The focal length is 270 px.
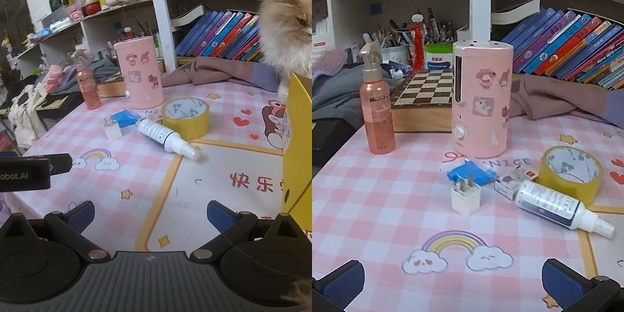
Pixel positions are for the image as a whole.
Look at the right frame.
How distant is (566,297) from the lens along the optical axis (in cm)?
10.1

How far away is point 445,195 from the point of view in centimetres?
33.4

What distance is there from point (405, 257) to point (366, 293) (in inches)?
2.14

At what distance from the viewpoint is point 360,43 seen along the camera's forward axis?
786 mm

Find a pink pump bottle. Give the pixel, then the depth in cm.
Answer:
[377, 108], 37.3 cm

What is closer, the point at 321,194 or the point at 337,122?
the point at 321,194

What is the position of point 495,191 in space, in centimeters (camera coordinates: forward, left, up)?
(34.3, -3.5, -4.5)

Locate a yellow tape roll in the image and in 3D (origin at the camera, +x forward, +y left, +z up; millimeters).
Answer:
(570, 171), at (381, -149, -19)

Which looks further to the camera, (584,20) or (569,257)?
(584,20)

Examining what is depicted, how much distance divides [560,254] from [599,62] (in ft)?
1.912

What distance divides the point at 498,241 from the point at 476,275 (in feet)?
0.161

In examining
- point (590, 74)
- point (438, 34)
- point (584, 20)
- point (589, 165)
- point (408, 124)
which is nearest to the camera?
point (589, 165)

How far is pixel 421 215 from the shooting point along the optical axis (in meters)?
0.301

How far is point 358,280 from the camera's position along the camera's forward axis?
0.114 metres

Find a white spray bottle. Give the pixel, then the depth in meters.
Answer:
(560, 207), 0.280 meters

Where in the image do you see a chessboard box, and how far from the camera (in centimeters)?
(424, 100), 47.8 centimeters

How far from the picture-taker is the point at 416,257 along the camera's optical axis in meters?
0.252

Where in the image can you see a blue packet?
(470,172)

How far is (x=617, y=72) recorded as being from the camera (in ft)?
2.136

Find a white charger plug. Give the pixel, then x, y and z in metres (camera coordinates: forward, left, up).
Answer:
[465,194], at (0.296, 0.003, -0.042)

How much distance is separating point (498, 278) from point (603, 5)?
0.749 m

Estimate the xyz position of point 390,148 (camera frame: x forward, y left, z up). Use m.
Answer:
(0.417, 0.120, 0.013)

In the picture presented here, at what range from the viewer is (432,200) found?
0.326m
